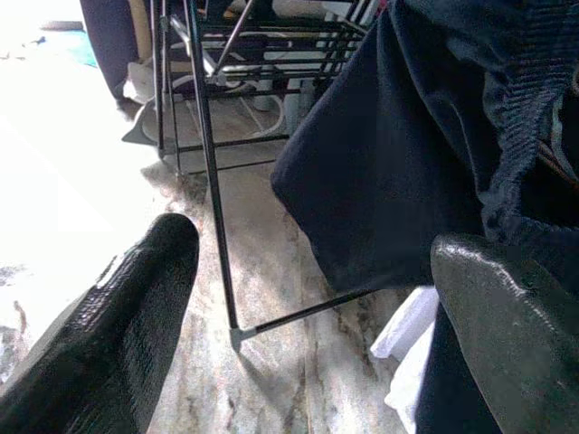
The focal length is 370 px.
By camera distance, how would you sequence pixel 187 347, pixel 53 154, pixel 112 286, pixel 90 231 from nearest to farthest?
pixel 112 286, pixel 187 347, pixel 90 231, pixel 53 154

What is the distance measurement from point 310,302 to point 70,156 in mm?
910

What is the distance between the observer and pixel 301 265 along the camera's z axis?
38.44 inches

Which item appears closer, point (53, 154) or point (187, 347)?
point (187, 347)

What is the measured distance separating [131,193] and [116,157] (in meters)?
0.196

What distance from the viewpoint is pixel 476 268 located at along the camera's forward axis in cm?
8.1

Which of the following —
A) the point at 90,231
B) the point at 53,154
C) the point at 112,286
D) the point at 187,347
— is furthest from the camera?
the point at 53,154

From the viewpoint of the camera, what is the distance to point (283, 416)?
0.701 meters

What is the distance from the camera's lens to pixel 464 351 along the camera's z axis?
0.283 ft

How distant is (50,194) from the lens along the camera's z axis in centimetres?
104.2

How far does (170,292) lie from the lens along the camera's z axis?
0.258ft

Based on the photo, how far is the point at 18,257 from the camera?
0.878m

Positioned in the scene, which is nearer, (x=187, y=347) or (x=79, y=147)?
(x=187, y=347)

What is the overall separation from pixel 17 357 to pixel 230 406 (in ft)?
1.398

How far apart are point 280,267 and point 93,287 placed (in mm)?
905

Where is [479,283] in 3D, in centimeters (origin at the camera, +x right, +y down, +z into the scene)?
(4.1, 1.5, 7.9)

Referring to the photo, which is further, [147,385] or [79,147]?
[79,147]

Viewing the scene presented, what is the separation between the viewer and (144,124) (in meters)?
1.214

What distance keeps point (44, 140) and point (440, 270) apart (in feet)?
4.749

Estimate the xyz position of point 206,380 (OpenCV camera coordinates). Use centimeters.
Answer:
(-17.0, 32.8, 73.0)

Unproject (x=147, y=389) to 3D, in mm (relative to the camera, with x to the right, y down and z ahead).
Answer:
(-27, 33, 69)

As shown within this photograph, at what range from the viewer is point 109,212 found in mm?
1020

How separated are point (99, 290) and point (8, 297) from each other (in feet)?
3.144
